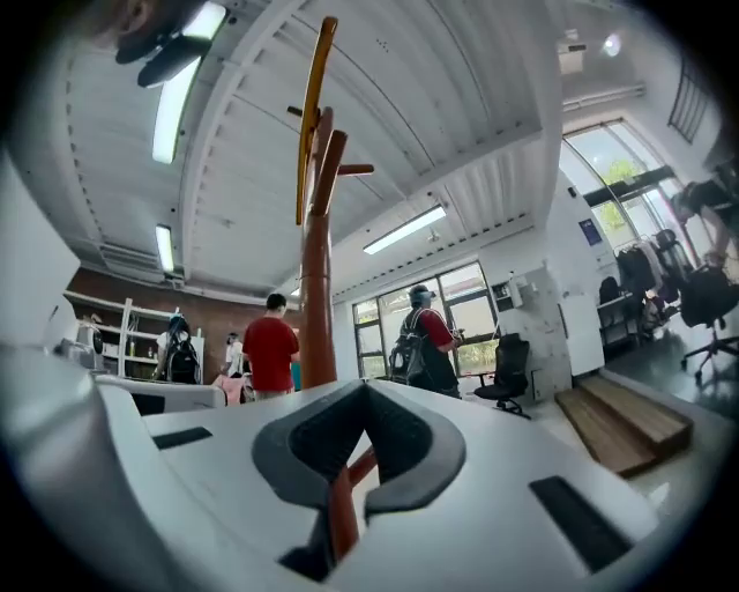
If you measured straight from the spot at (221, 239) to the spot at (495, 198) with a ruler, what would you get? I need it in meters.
around 4.38m
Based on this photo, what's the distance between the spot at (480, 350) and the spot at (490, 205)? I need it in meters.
around 2.60m
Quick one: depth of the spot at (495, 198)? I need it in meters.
around 2.10m
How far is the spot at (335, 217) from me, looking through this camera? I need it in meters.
around 2.34m
